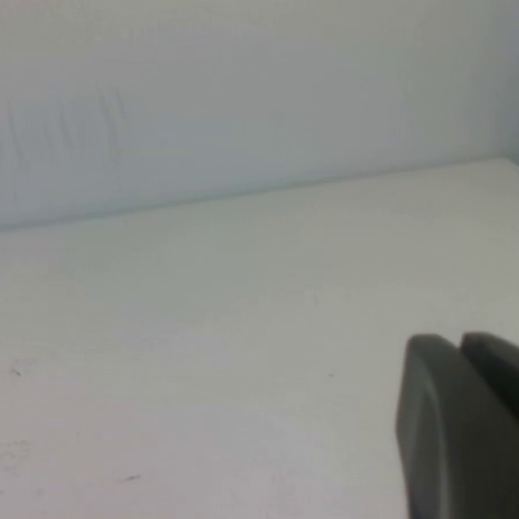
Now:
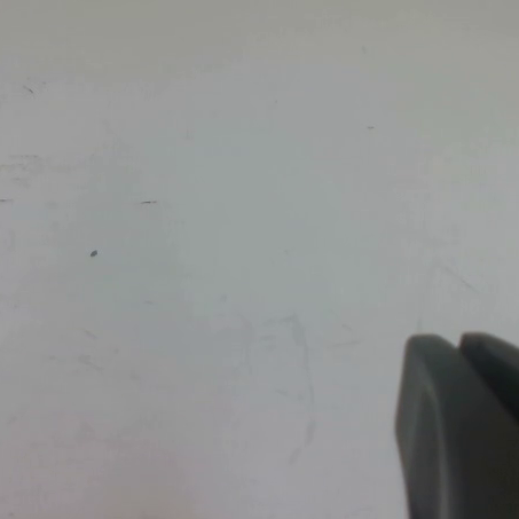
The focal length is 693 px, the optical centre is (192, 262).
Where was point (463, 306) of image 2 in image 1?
out of view
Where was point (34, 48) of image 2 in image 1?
[19, 331]
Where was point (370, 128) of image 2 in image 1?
[329, 376]
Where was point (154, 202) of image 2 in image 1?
[136, 476]
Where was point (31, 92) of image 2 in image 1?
[17, 375]
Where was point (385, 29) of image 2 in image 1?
[329, 278]
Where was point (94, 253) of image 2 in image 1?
out of view
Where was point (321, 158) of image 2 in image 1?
[288, 412]
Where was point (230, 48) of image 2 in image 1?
[195, 311]
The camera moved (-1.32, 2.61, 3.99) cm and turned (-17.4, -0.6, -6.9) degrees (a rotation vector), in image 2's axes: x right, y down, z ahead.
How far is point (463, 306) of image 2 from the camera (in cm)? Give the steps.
In image 1: out of view, so can't triangulate
Depth by eye ≈ 30.4 cm
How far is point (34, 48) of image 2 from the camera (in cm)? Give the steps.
In image 1: (19, 331)
Lens distortion: small
With the camera's turn undone = (19, 331) rotated by (17.4, 0.6, 6.9) degrees = (29, 97)
Shift in y = 97 − 48 = 49 px
Pixels from centre = 97 − 262 = -165 px
Depth = (focal length × move down − pixels from centre × move ahead) / shift = (693 × 2.61 − (-165) × 3.99) / 49 = (1808.73 − (-658.35)) / 49 = 2467.08 / 49 = 50.3 cm
